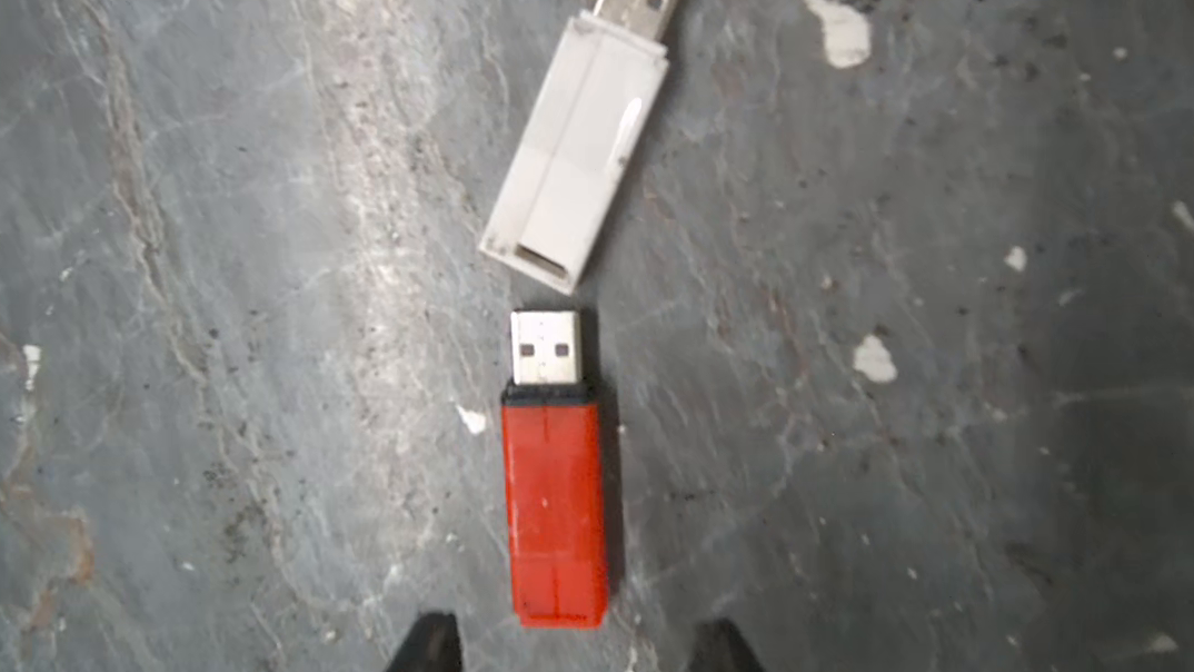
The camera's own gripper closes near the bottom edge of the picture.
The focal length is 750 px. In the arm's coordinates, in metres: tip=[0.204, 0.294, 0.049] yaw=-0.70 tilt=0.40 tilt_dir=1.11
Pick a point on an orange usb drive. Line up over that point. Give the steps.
Orange usb drive: at (553, 421)
Going straight down, the gripper lands at: (610, 522)
Offset right in the image ~ -0.010 m
Offset up in the image ~ 0.016 m
Image right, in the arm's axes = (cos(yaw), sin(yaw)) = (cos(-0.70), sin(-0.70)) = (0.765, -0.644)
Image up, in the arm's axes = (-sin(yaw), cos(yaw)) = (0.644, 0.765)
Move = offset right * image right + offset up * image up = -0.010 * (0.765, -0.644) + 0.016 * (0.644, 0.765) = (0.003, 0.019) m
Target = tip + move = (0.204, 0.294) + (0.003, 0.019) = (0.207, 0.313) m
Distance to move = sqrt(0.003**2 + 0.019**2) = 0.019 m
Lined up already (within 0.02 m)? 0.019 < 0.02, so yes
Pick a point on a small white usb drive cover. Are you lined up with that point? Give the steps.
Small white usb drive cover: at (605, 77)
Going straight down, the gripper lands at: (610, 522)
Offset right in the image ~ -0.001 m
Offset up in the image ~ 0.071 m
Image right, in the arm's axes = (cos(yaw), sin(yaw)) = (cos(-0.70), sin(-0.70)) = (0.765, -0.644)
Image up, in the arm's axes = (-sin(yaw), cos(yaw)) = (0.644, 0.765)
Move = offset right * image right + offset up * image up = -0.001 * (0.765, -0.644) + 0.071 * (0.644, 0.765) = (0.045, 0.055) m
Target = tip + move = (0.204, 0.294) + (0.045, 0.055) = (0.249, 0.349) m
Distance to move = sqrt(0.045**2 + 0.055**2) = 0.071 m
Lined up (within 0.02 m)? 0.071 >= 0.02, so no
